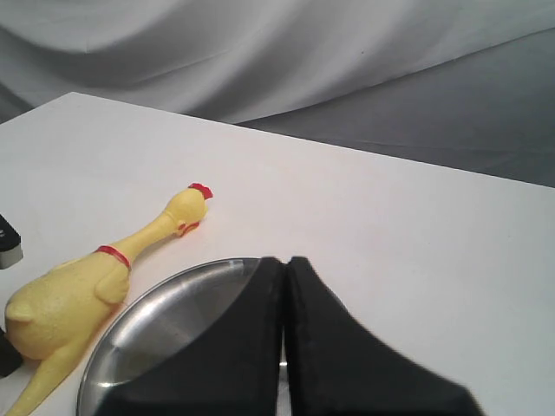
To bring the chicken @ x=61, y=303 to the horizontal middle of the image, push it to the right.
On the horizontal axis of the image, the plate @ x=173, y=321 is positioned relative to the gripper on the left.
